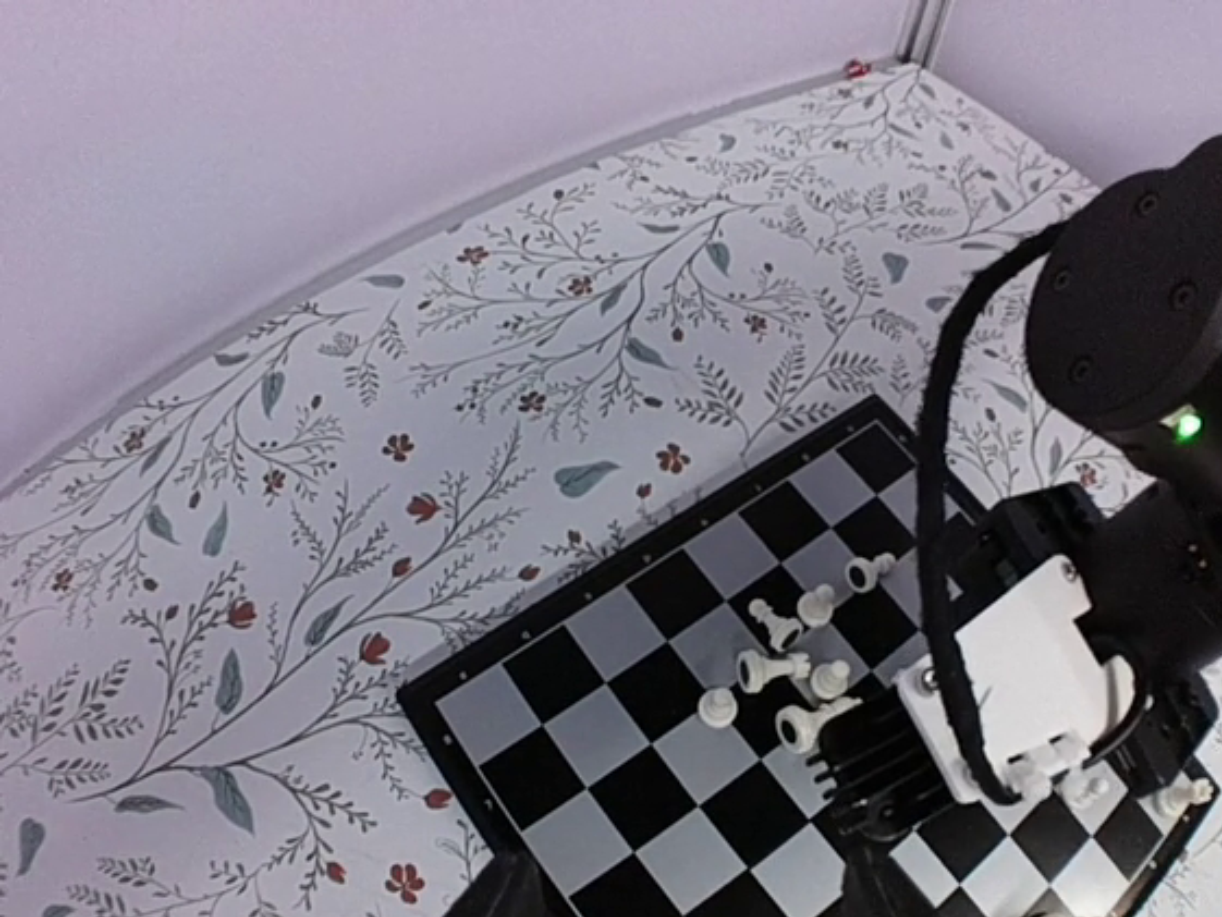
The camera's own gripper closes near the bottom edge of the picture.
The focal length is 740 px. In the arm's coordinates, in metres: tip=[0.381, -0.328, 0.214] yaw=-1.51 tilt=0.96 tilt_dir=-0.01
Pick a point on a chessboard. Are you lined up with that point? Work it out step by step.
Chessboard: at (685, 844)
Going straight down, the gripper lands at: (642, 893)
Gap right in the picture ~ 0.016 m
Gap up in the picture ~ 0.020 m
Picture right, in the arm's axes = (cos(yaw), sin(yaw)) = (cos(-1.51), sin(-1.51)) = (0.061, -0.998)
Picture up, in the arm's axes = (-sin(yaw), cos(yaw)) = (0.998, 0.061)
Move = gap right * picture right + gap up * picture up = 0.016 * (0.061, -0.998) + 0.020 * (0.998, 0.061) = (0.021, -0.015) m
New position = tip + move = (0.381, -0.328) + (0.021, -0.015) = (0.402, -0.343) m
Length of the move = sqrt(0.021**2 + (-0.015)**2) = 0.026 m
Lined up (within 0.02 m)? 0.026 >= 0.02, so no
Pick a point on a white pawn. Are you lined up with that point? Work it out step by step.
White pawn: at (756, 669)
Going straight down, the gripper lands at: (642, 893)
Gap right in the picture ~ 0.043 m
Gap up in the picture ~ 0.088 m
Picture right, in the arm's axes = (cos(yaw), sin(yaw)) = (cos(-1.51), sin(-1.51)) = (0.061, -0.998)
Picture up, in the arm's axes = (-sin(yaw), cos(yaw)) = (0.998, 0.061)
Move = gap right * picture right + gap up * picture up = 0.043 * (0.061, -0.998) + 0.088 * (0.998, 0.061) = (0.090, -0.038) m
New position = tip + move = (0.381, -0.328) + (0.090, -0.038) = (0.471, -0.366) m
Length of the move = sqrt(0.090**2 + (-0.038)**2) = 0.098 m
Lined up (within 0.02 m)? 0.098 >= 0.02, so no
